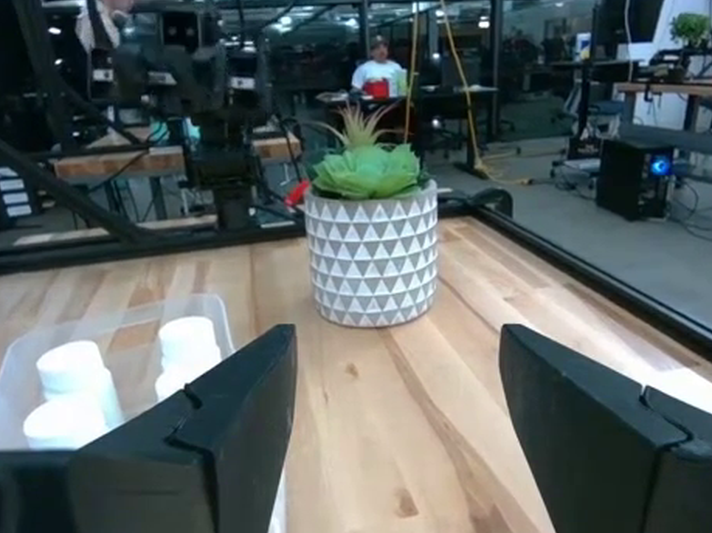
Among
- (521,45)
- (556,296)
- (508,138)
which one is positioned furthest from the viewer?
(508,138)

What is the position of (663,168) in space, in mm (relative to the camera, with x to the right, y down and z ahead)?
(1880, -604, 3048)

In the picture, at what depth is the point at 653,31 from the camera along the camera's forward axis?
11.336 ft

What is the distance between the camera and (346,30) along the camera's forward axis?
12.800 ft

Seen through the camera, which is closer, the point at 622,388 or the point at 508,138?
the point at 622,388

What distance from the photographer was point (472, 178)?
14.252 feet

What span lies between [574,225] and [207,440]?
348.2 centimetres

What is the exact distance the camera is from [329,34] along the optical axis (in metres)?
3.91

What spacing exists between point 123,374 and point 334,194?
0.24 meters

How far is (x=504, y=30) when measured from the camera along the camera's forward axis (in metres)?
4.12

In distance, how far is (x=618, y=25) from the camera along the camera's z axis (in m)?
3.47

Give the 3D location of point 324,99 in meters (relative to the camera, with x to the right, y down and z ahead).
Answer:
(-0.225, -1.211, 3.664)

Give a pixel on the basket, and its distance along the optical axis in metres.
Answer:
[16,361], 0.467 metres

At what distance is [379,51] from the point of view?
3.48 metres

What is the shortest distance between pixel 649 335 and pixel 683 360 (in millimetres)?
42

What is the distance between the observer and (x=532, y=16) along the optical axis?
411.2cm

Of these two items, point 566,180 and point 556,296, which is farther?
point 566,180

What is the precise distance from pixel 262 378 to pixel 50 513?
4.4cm
